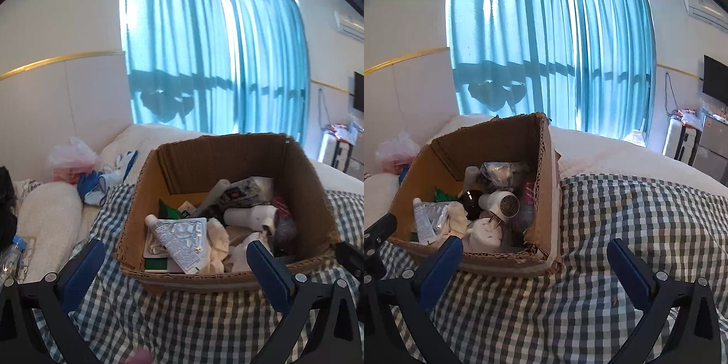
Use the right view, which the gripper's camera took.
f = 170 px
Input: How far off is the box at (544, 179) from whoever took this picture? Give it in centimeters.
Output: 18.5 cm
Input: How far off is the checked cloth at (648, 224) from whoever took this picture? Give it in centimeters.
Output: 21.1 cm
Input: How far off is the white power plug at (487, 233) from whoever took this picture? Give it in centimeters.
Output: 21.9 cm
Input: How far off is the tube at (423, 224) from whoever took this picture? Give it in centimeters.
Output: 22.0 cm
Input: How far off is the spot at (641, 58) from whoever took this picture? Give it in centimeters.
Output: 122.1 cm
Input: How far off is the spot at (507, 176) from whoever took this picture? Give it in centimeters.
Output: 26.4 cm
